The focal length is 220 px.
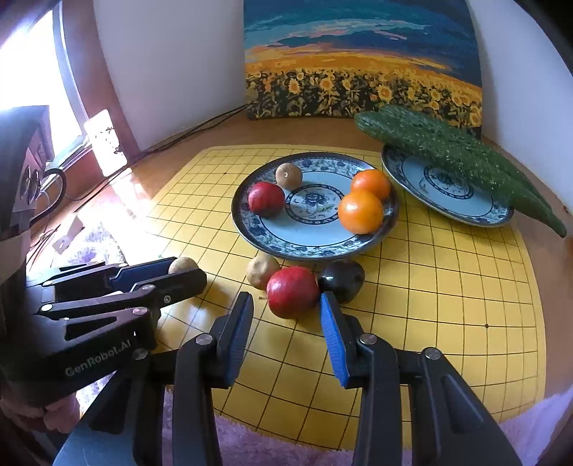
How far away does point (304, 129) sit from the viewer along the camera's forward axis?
33.2 centimetres

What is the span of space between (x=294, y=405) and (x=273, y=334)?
4.7 cm

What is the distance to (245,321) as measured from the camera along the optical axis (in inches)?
3.90

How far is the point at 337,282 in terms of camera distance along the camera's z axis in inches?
4.81

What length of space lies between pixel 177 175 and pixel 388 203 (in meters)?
0.283

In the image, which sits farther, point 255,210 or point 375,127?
point 375,127

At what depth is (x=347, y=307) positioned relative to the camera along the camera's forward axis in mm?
134

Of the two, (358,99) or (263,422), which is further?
(358,99)

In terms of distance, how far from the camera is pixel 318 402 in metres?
0.098

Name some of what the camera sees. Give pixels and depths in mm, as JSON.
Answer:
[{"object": "apple", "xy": [292, 292], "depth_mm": 114}, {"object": "dark plum", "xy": [342, 280], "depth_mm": 122}, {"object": "yellow mat", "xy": [448, 305], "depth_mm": 120}, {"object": "brown fruit", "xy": [261, 271], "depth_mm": 137}, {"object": "cucumber", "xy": [458, 151], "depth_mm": 160}]

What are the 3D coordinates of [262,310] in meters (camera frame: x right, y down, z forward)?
(-0.017, 0.046, 0.140)

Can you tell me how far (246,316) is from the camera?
0.337 ft

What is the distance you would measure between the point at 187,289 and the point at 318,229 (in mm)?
108

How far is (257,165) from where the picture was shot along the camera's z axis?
263mm

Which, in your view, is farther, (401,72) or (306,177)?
(401,72)

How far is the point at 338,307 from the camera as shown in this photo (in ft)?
0.331

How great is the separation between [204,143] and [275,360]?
1.243 ft

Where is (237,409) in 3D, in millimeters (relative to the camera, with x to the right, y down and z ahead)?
(-29, 98, 98)
